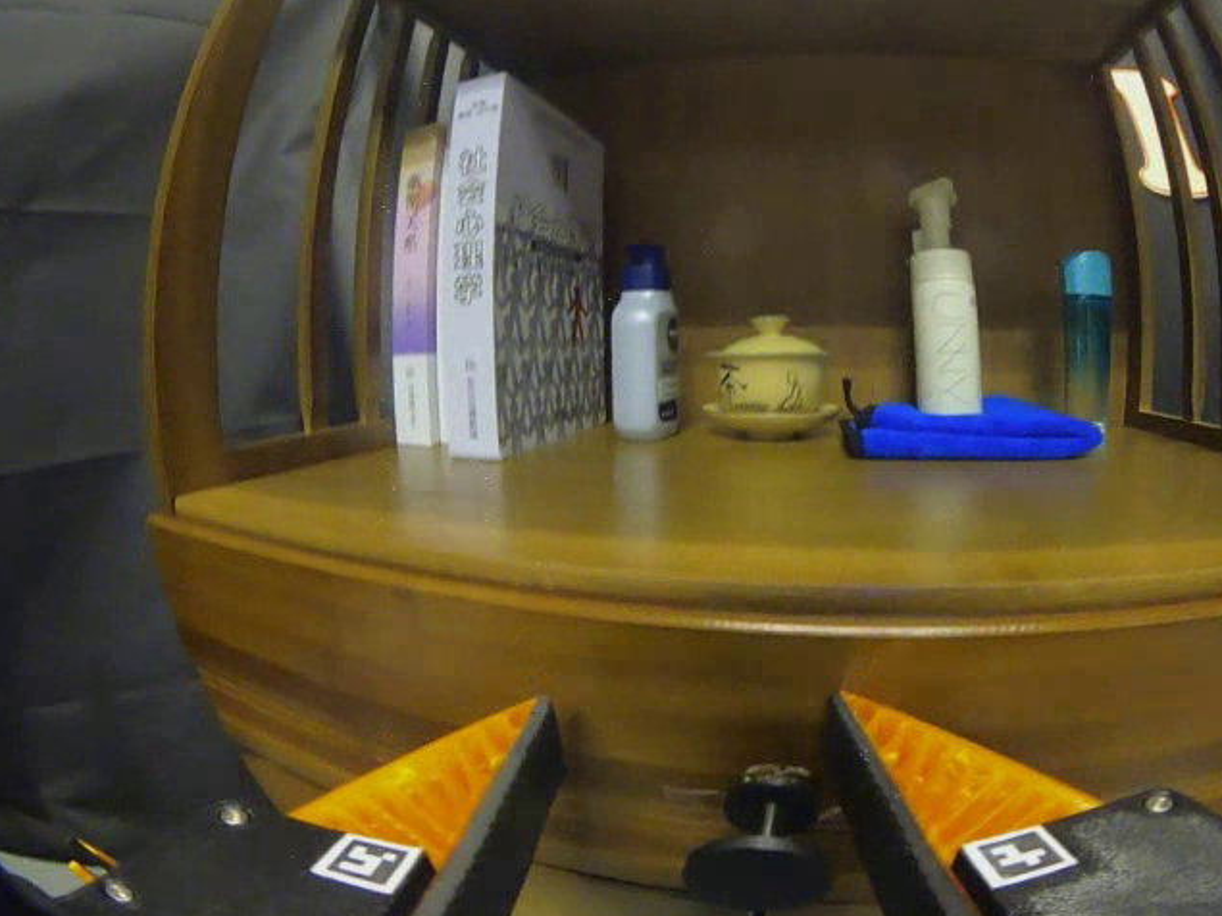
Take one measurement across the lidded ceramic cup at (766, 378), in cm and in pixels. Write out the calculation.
Physical size ≈ 6.6 cm
Endpoints: (714, 378), (824, 378)
Apparent size = 824 − 714 = 110 px
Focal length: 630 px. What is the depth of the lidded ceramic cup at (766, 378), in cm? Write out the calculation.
Depth = focal length × physical size / apparent size = 630 × 6.6 / 110 = 37.8 cm
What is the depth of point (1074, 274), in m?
0.344
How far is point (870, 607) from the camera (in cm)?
14.3
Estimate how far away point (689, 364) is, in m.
0.494
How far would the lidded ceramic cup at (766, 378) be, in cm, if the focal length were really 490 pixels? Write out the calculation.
Depth = focal length × physical size / apparent size = 490 × 6.6 / 110 = 29.4 cm
